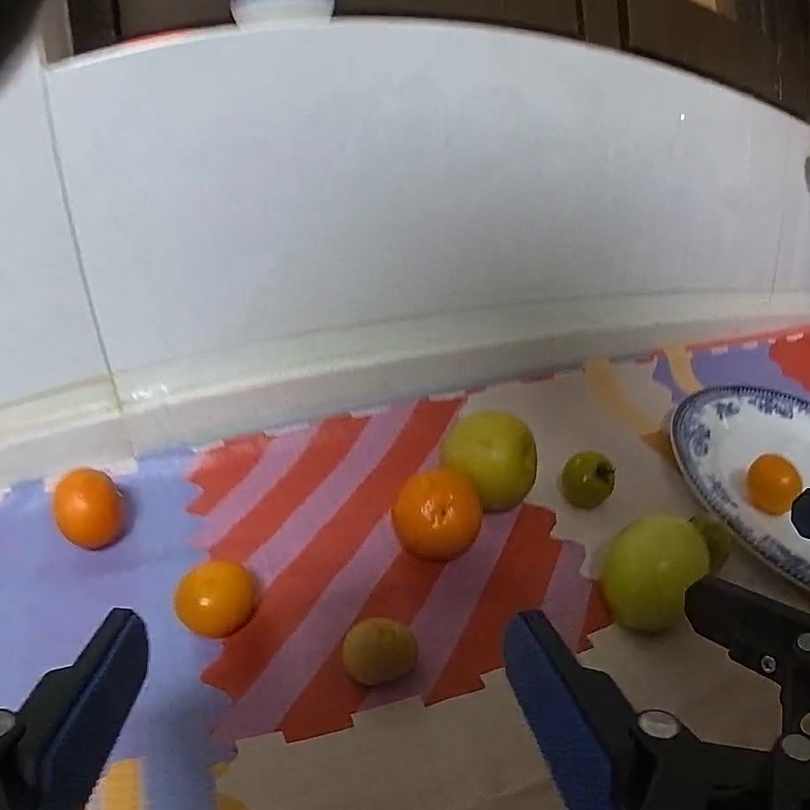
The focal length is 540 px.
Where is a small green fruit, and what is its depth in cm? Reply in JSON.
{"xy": [588, 477], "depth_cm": 24.8}
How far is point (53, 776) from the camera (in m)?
0.065
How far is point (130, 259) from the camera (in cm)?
26.3
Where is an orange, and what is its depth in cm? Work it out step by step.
Location: (215, 596)
Endpoints: (190, 571), (245, 626)
Apparent size = sqrt((245 - 190)^2 + (626 - 571)^2) = 78 px
Physical size: about 3.2 cm
Depth = focal length * physical size / apparent size = 540 * 3.2 / 78 = 22.2 cm
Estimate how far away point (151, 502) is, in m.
0.296
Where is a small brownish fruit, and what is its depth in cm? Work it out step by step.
Location: (379, 649)
Endpoints: (342, 664), (415, 638)
Apparent size = sqrt((415 - 342)^2 + (664 - 638)^2) = 77 px
Physical size: about 2.8 cm
Depth = focal length * physical size / apparent size = 540 * 2.8 / 77 = 19.6 cm
